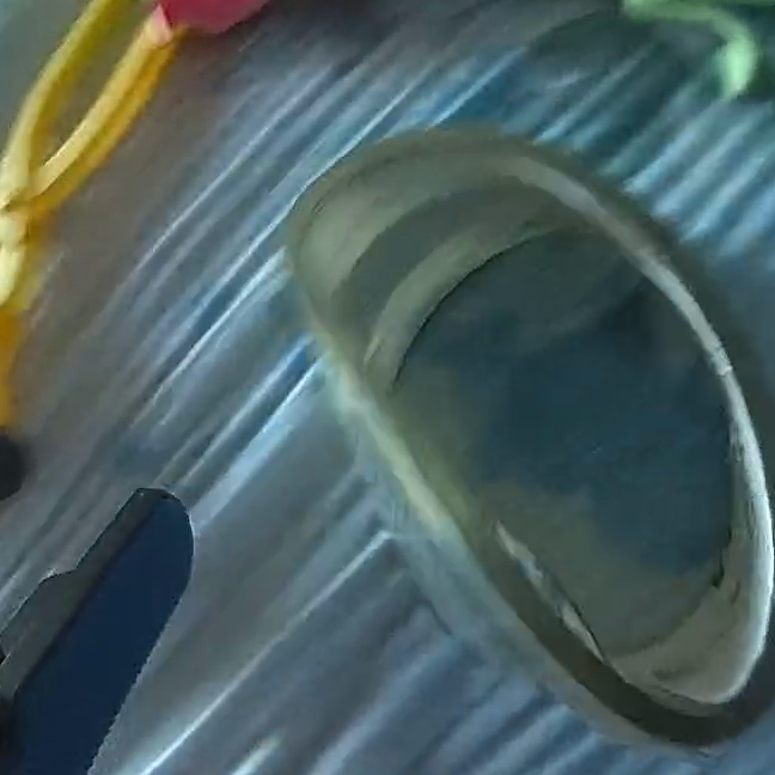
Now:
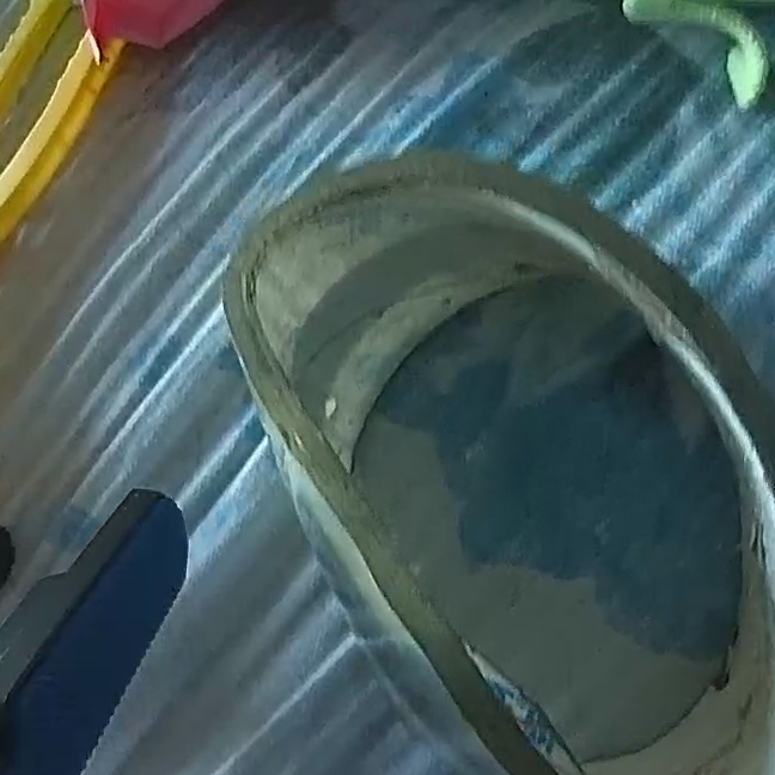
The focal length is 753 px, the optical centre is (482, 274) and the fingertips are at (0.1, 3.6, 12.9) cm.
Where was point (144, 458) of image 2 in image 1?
[197, 392]
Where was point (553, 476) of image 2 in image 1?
[555, 408]
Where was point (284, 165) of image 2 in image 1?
[330, 139]
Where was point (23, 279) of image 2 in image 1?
[87, 235]
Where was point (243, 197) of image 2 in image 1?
[293, 167]
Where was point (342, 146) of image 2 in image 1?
[382, 124]
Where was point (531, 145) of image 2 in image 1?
[548, 124]
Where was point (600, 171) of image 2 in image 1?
[607, 148]
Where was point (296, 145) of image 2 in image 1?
[340, 122]
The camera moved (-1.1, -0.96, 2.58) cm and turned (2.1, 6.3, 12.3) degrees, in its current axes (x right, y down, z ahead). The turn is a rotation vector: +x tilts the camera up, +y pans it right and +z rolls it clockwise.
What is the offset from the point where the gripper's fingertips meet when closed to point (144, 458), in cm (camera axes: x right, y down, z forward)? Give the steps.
Match in image 1: (197, 392)
Lens distortion: too large to triangulate
Estimated depth ≈ 13.6 cm
Right of the camera ≈ -6.8 cm
Down from the camera ≈ 3.7 cm
Offset = (right, down, depth) - fingertips = (-6.8, 3.7, 13.6) - (0.1, 3.6, 12.9) = (-6.9, 0.1, 0.7) cm
Between the fingers? no
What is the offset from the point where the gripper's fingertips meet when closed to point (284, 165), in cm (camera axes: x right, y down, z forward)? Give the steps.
Match in image 1: (330, 139)
Lens distortion: too large to triangulate
Estimated depth ≈ 15.3 cm
Right of the camera ≈ -4.2 cm
Down from the camera ≈ -2.3 cm
Offset = (right, down, depth) - fingertips = (-4.2, -2.3, 15.3) - (0.1, 3.6, 12.9) = (-4.3, -5.9, 2.4) cm
Between the fingers? no
